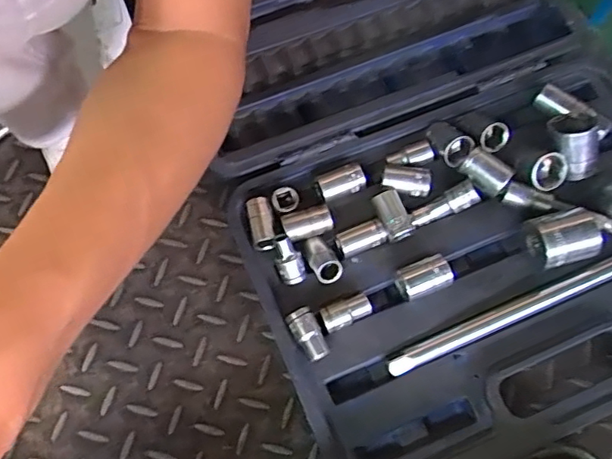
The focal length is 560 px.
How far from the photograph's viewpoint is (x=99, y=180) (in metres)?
0.24

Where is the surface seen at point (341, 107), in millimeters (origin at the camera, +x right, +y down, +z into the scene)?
(32, -110, 505)

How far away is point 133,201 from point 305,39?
34.8 cm

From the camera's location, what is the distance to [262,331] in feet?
1.51

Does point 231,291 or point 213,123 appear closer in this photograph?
point 213,123

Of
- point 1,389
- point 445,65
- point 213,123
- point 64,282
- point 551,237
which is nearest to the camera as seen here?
point 1,389

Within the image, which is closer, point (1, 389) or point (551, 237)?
point (1, 389)

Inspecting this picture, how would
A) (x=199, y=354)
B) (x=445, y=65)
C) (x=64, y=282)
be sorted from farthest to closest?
(x=445, y=65) → (x=199, y=354) → (x=64, y=282)

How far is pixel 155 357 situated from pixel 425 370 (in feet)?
0.70

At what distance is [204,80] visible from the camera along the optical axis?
0.977 ft

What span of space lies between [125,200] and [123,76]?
0.09m

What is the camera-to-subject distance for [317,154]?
46.3 cm

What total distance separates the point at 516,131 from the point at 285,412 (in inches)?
11.56

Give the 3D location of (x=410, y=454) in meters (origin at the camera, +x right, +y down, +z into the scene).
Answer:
(0.076, 0.164, 0.408)

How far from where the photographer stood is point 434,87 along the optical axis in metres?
0.49

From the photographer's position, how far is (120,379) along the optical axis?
0.44 m

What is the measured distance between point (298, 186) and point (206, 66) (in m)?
0.18

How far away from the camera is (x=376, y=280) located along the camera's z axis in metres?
0.44

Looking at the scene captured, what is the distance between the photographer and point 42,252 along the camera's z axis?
0.703 ft

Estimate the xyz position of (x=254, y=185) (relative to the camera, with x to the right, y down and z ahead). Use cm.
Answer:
(-4.2, -3.7, 46.5)

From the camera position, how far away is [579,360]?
439mm

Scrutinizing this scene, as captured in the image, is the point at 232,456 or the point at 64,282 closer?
the point at 64,282

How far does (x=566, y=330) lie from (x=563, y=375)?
3.8 cm
